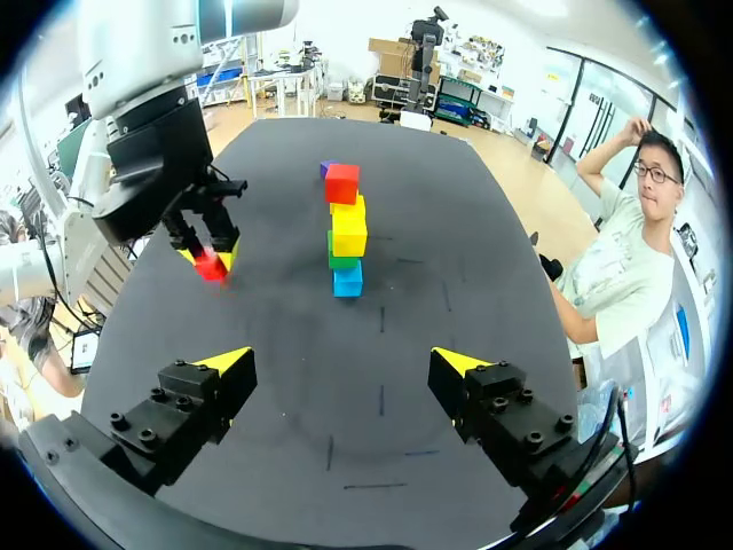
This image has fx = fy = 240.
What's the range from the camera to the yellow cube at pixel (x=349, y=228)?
216 mm
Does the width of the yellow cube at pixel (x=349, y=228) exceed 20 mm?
yes
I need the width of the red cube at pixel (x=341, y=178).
30 mm
